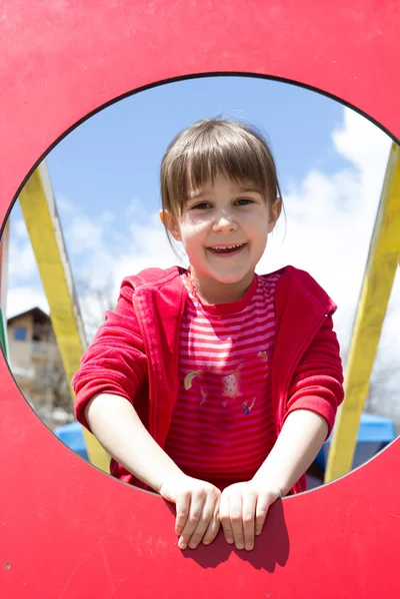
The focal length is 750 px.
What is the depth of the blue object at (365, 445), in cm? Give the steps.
Endpoints: (322, 468), (390, 419)
Real size ≈ 32.6 cm
Size in the image = √((390 - 322)² + (468 - 419)²) = 84 px
Distance = focal length × real size / size in the image = 750 × 32.6 / 84 = 291.1 cm
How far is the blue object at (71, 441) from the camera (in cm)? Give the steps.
Endpoints: (75, 421), (86, 460)
Real size ≈ 15.7 cm
Size in the image = √((86 - 75)² + (460 - 421)²) = 41 px
Distance = focal length × real size / size in the image = 750 × 15.7 / 41 = 287.2 cm
